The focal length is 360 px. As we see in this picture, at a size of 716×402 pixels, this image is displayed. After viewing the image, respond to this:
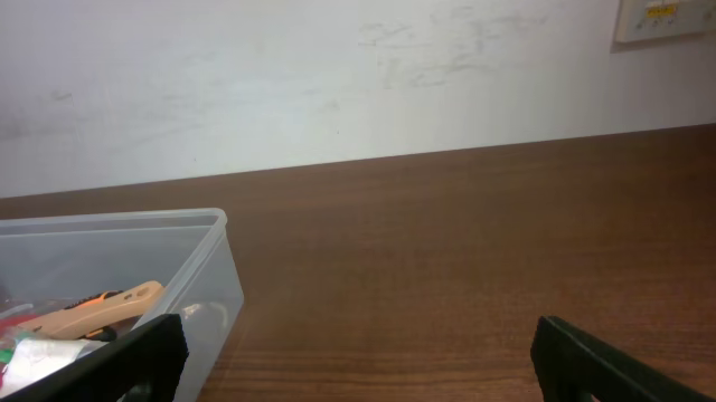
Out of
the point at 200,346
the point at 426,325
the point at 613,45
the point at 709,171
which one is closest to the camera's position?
the point at 200,346

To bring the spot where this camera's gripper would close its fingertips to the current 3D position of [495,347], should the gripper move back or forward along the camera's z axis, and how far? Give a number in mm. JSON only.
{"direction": "forward", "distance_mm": 183}

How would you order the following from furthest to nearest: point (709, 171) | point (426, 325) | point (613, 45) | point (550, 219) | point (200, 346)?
point (613, 45) > point (709, 171) > point (550, 219) > point (426, 325) > point (200, 346)

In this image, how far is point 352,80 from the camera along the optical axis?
0.567 m

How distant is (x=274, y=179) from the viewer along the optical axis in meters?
0.609

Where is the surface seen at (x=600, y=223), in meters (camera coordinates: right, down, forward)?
(0.266, 0.026, 0.391)

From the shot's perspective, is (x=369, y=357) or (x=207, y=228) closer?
(x=369, y=357)

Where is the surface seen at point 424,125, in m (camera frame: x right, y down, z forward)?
(0.114, -0.121, 0.595)

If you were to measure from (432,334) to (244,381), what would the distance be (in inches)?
6.07

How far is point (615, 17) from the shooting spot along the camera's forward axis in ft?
1.645

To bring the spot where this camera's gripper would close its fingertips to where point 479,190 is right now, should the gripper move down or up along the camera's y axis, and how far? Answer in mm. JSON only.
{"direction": "up", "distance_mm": 47}

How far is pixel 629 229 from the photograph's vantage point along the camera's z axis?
37.5 centimetres

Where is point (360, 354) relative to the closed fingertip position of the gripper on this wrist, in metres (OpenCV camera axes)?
(0.005, 0.090, 0.196)

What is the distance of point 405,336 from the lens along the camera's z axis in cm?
29.9

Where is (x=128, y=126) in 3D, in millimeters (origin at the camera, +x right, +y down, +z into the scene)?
(-395, -127, 628)

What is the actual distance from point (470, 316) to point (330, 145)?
0.394 m

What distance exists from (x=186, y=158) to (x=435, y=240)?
479 millimetres

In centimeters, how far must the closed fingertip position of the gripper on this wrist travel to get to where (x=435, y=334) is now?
22.5

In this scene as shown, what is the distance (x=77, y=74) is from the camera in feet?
1.932

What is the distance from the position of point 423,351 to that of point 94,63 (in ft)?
2.138

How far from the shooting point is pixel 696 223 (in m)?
0.370

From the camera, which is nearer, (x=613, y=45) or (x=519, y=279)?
(x=519, y=279)

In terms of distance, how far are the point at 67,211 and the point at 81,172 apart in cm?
10.0

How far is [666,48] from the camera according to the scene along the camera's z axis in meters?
0.518

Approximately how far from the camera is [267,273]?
1.302 feet

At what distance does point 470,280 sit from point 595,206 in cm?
20.0

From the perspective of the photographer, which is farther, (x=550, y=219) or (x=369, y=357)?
(x=550, y=219)
